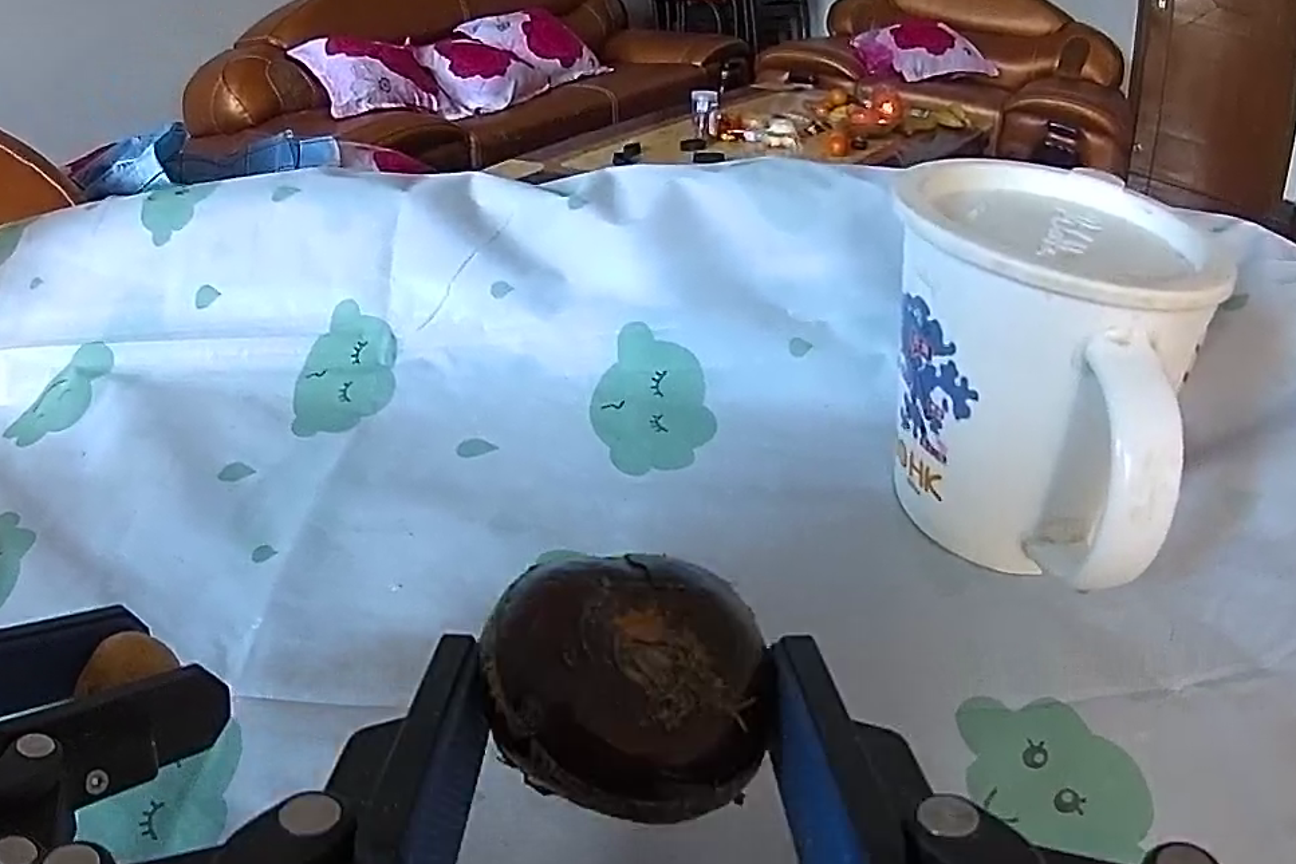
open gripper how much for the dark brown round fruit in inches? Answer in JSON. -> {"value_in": 1.5}
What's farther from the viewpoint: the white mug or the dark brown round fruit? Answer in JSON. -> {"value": "white mug"}
